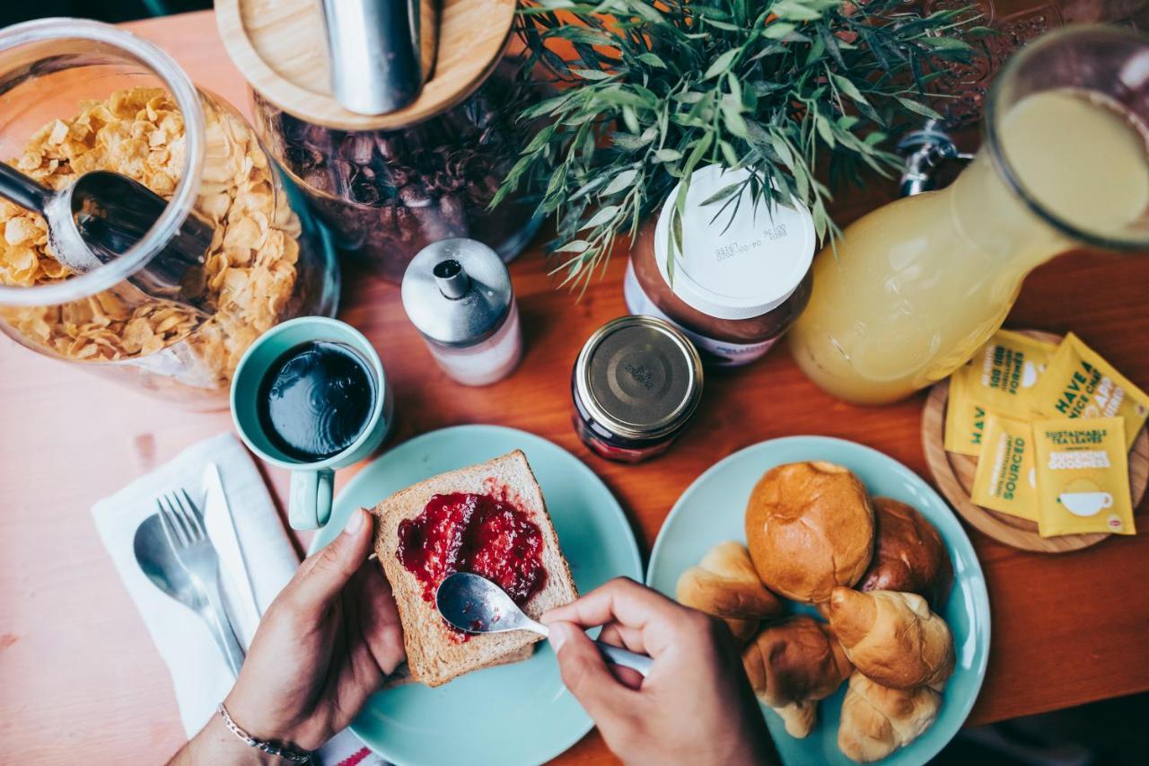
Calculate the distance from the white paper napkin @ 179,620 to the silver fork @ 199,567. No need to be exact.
I'd say 3 centimetres.

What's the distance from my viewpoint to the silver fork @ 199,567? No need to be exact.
50 centimetres from the camera.

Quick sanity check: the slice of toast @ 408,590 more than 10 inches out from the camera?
Yep

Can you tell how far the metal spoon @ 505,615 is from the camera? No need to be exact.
Its depth is about 45 centimetres.

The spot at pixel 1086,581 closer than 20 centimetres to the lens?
Nope

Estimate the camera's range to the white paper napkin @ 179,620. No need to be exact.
Roughly 49 centimetres from the viewpoint.

